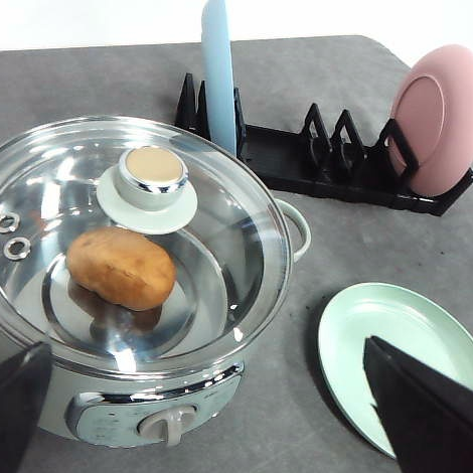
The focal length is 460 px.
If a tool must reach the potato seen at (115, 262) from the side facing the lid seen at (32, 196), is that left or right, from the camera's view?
left
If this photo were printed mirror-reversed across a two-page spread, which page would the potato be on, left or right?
right
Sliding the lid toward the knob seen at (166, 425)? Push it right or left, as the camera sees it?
right
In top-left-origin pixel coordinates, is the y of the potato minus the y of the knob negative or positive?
negative
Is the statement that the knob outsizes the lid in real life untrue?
yes
